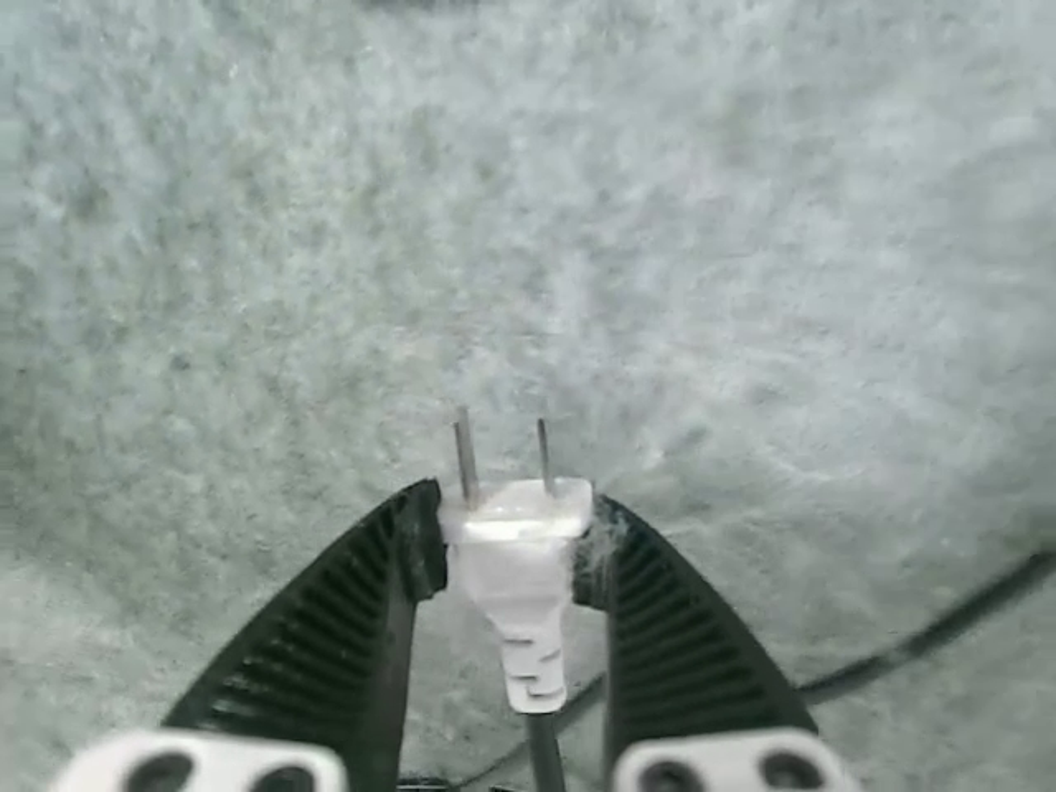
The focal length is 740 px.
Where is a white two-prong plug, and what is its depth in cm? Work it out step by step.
Position in the image: (512, 532)
Opposite edges: (448, 555), (571, 572)
Size in the image = √((571 - 448)² + (572 - 555)²) = 124 px
True size ≈ 2.0 cm
Depth = focal length · true size / size in the image = 740 · 2.0 / 124 = 11.9 cm
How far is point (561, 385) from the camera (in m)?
0.161
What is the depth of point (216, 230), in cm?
16.0
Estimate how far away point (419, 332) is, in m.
0.162
